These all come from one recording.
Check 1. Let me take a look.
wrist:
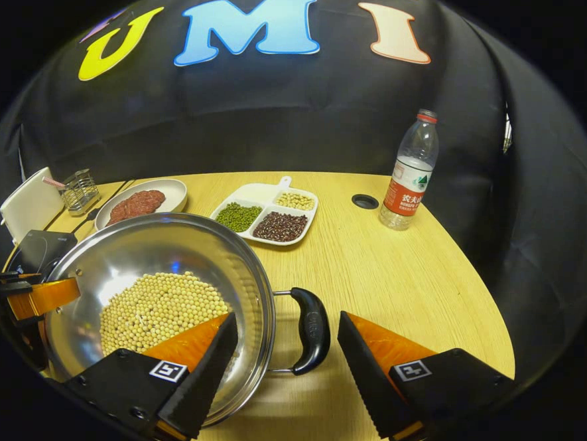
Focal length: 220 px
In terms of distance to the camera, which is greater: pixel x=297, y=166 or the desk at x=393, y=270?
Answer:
Pixel x=297, y=166
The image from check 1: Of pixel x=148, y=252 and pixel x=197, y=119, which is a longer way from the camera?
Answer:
Pixel x=197, y=119
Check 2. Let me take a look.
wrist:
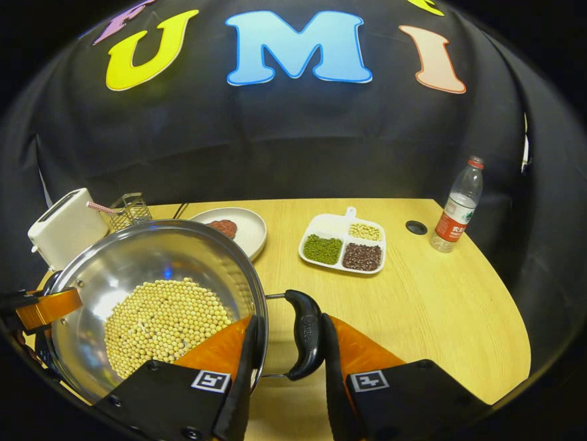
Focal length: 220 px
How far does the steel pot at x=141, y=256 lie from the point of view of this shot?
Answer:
~0.218 meters
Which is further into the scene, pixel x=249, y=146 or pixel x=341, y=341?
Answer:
Pixel x=249, y=146
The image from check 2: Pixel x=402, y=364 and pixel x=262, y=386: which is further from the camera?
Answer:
Pixel x=262, y=386
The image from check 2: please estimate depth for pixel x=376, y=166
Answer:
~0.539 meters
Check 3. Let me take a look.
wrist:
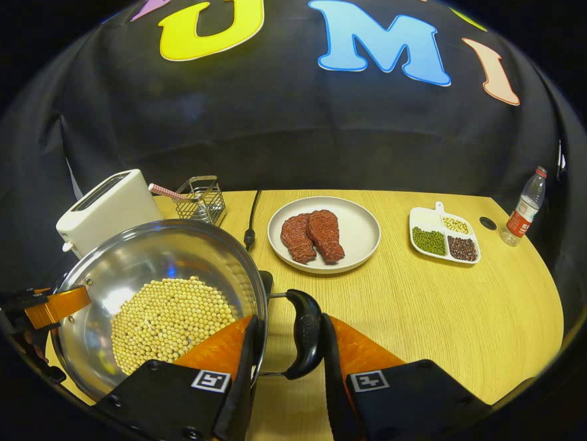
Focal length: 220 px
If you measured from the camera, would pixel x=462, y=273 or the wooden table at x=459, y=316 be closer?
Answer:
The wooden table at x=459, y=316
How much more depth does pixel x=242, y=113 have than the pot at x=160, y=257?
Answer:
~0.236 meters
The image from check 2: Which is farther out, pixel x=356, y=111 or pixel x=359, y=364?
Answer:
Pixel x=356, y=111
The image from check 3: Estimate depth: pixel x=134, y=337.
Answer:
~0.150 meters
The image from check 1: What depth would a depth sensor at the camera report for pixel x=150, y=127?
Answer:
~0.433 meters
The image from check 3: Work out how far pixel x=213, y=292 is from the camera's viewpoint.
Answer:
~0.206 meters
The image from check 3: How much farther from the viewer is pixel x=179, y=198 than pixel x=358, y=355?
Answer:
~0.284 meters
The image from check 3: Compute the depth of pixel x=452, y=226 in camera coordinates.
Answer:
~0.376 meters
